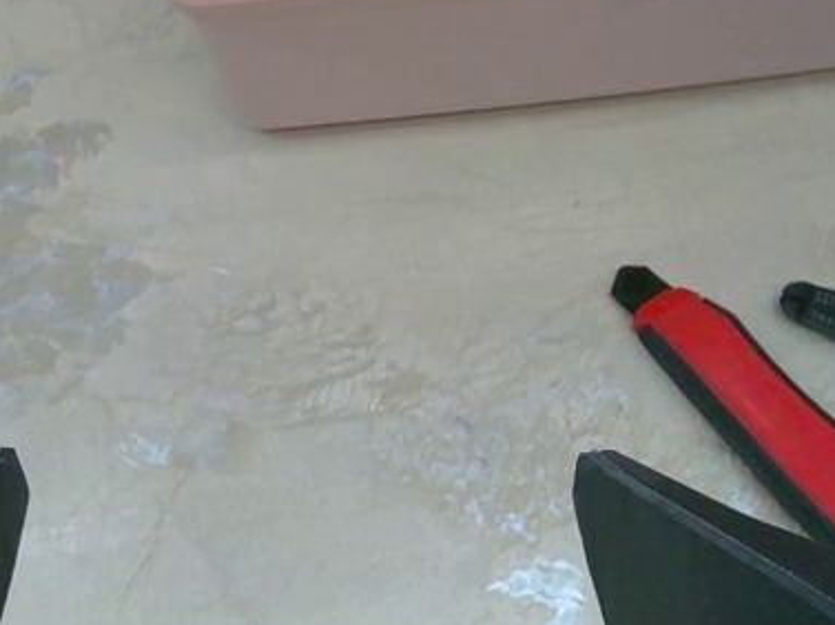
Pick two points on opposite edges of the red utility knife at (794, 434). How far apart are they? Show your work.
Real size ≈ 3.3 cm
Opposite edges: (758, 477), (818, 407)
Size in pixels = √((818 - 758)² + (477 - 407)²) = 92 px
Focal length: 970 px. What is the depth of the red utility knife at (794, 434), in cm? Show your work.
Distance from the camera = focal length · real size / size in pixels = 970 · 3.3 / 92 = 34.8 cm
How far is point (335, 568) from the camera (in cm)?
35.2
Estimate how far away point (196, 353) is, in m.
0.403
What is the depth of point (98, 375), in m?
0.403
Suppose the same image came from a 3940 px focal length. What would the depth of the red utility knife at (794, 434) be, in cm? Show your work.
Distance from the camera = focal length · real size / size in pixels = 3940 · 3.3 / 92 = 141.3 cm
